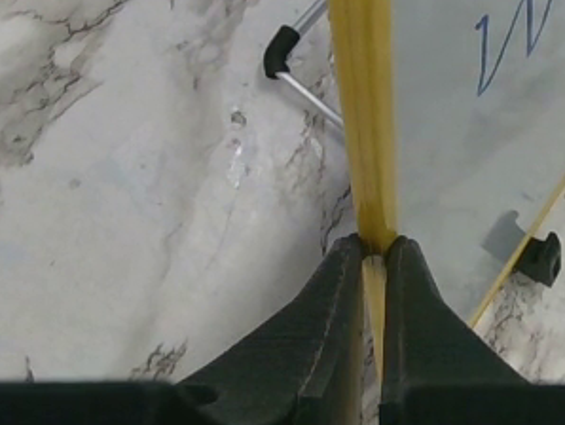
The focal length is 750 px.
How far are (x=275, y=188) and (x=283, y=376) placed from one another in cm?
26.0

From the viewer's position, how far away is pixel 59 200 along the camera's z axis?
1.068 ft

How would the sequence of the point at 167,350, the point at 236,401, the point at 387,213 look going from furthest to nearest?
1. the point at 167,350
2. the point at 387,213
3. the point at 236,401

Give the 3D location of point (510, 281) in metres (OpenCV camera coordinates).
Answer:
(0.110, 0.034, 0.350)

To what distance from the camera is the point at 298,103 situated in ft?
1.159

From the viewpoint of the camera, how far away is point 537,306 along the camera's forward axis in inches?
13.72

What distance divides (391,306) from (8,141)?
10.22 inches

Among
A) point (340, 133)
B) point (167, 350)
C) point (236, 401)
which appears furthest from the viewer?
point (340, 133)

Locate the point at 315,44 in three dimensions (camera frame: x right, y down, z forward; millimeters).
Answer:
(17, -82, 362)

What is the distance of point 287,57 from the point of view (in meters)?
0.356

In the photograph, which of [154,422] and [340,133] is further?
[340,133]

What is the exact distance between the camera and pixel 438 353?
0.087 meters

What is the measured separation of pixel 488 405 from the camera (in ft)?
0.106

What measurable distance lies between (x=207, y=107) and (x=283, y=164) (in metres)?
0.043

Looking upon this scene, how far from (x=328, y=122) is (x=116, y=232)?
10.7 cm

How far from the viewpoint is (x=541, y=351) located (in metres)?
0.343

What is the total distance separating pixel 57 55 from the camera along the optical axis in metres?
0.340

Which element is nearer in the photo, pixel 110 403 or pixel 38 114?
pixel 110 403

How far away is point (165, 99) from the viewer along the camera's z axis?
343 mm

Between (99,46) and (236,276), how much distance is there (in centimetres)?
11.9

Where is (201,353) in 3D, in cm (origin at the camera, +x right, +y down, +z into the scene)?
(-3.2, 5.7, 32.0)

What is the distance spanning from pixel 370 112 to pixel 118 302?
0.752ft

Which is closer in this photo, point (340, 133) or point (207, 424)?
point (207, 424)
